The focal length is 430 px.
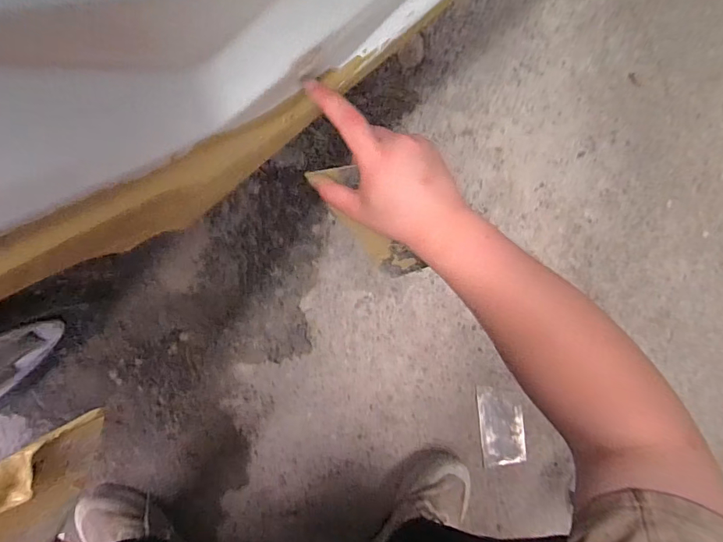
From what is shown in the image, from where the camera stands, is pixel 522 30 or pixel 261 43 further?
pixel 522 30

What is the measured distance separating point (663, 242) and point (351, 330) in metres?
0.543

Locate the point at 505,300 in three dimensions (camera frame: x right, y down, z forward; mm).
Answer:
(118, 25, 369)

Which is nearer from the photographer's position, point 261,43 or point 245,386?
point 261,43

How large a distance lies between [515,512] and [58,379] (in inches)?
31.47

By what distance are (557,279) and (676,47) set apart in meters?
0.605

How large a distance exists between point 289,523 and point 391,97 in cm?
72.3

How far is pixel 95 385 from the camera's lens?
2.132 feet

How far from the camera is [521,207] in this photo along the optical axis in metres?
0.730

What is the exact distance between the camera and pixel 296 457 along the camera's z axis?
2.350 ft

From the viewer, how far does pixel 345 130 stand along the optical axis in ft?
1.145

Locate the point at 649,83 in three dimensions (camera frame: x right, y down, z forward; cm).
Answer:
(46.0, -30.1, 74.2)

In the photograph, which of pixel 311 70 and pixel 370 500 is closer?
pixel 311 70

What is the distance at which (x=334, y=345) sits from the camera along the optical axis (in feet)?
2.311

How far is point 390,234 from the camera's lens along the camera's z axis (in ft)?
1.238

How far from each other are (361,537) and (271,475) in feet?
0.643

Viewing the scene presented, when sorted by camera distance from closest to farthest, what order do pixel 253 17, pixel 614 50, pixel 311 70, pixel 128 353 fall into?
pixel 253 17, pixel 311 70, pixel 128 353, pixel 614 50

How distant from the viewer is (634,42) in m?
0.725

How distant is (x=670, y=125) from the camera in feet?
2.484

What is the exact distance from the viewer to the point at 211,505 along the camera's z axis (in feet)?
2.287

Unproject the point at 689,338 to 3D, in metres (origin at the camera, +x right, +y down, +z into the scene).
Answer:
(0.557, 0.117, 0.791)

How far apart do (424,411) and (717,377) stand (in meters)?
0.520

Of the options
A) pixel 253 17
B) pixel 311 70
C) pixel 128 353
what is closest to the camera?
pixel 253 17
